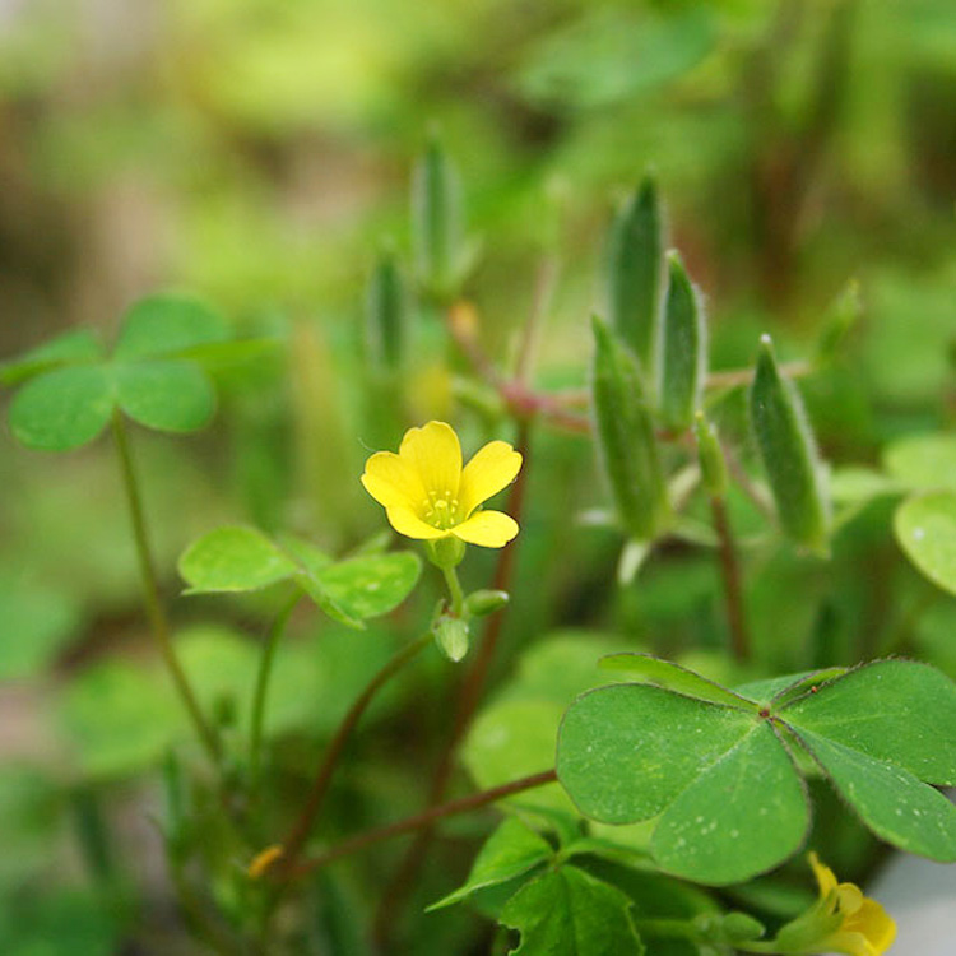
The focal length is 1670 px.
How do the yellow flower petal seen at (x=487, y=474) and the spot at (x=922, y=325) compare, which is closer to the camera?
The yellow flower petal seen at (x=487, y=474).
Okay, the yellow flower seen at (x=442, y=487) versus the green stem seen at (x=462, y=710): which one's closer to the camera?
The yellow flower.
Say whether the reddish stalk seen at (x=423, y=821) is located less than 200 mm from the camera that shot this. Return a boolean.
True
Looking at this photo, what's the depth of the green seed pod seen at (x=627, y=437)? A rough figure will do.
113 mm.
